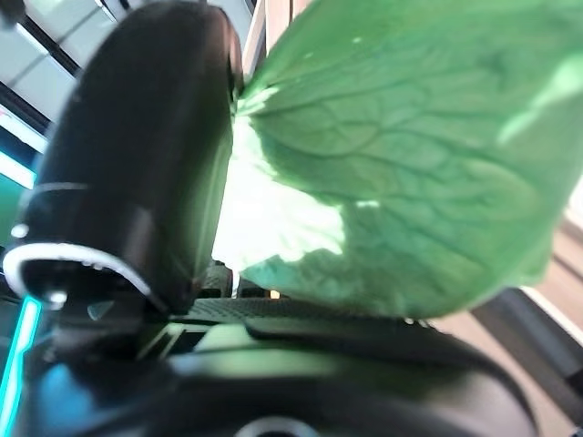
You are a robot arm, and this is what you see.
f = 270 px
camera to pixel (79, 337) distance pls
A: 5 cm
B: 20 cm
C: 10 cm
A

the depth at pixel (80, 157)?
A: 5 cm
B: 3 cm
A

If I'm looking through this camera, how far away is pixel (95, 346)?
A: 5 cm
B: 3 cm
C: 2 cm
D: 8 cm
A

